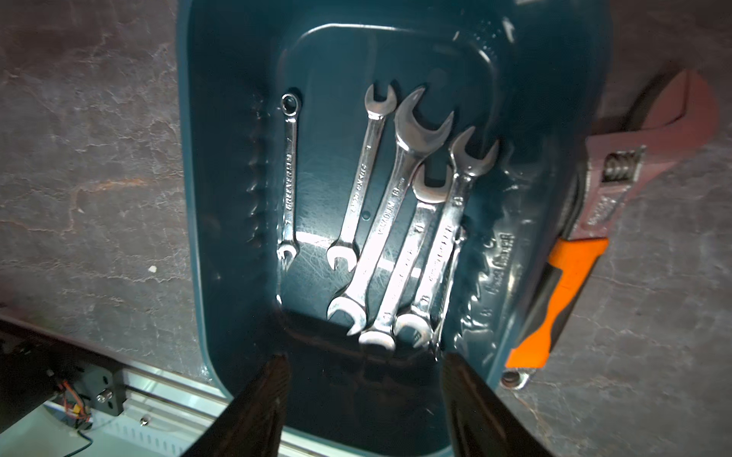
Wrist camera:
Could you work out how far sideways the hand has to go to line up with the small combination wrench at (341, 250)?
Answer: left: 1.6 centimetres
side-to-side offset of the slim wrench at (288, 246) from fingertips
a) left: 5.8 centimetres
b) right: 5.8 centimetres
Answer: a
Which way and how far, horizontally and vertically, to line the fingers up with the orange handle?
a) left: 12.6 centimetres and up: 0.2 centimetres
b) right: 12.6 centimetres and up: 0.2 centimetres
Answer: b
if the hand moves 7 centimetres straight ahead, does it still fall short of the slim wrench at (288, 246)
a) Yes
b) No
Answer: a
How far ahead along the tool axis is the orange handle from the TCP?
a) 11.6 centimetres
b) 6.9 centimetres
Answer: b
